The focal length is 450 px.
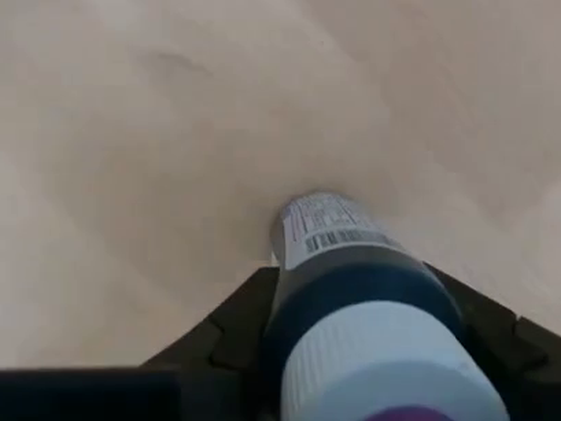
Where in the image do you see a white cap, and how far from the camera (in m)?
(391, 381), 0.055 m

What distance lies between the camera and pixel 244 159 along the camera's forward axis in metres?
0.14

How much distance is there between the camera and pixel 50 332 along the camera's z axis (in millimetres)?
150

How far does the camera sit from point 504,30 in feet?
0.44

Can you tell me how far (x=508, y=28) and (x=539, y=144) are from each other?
4.0cm

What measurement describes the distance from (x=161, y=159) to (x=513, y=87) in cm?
11.6

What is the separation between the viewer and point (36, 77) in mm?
131

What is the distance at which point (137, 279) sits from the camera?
148 mm

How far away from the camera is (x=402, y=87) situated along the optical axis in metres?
0.14

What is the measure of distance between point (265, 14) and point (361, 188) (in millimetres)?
61

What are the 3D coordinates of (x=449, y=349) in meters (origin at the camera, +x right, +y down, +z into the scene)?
(0.023, 0.019, 0.058)

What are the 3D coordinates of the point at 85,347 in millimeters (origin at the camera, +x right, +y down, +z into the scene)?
(-65, 46, 152)

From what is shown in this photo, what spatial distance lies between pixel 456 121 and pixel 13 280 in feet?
0.50

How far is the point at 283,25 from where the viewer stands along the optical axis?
13.1 cm

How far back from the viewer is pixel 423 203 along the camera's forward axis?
0.15 m
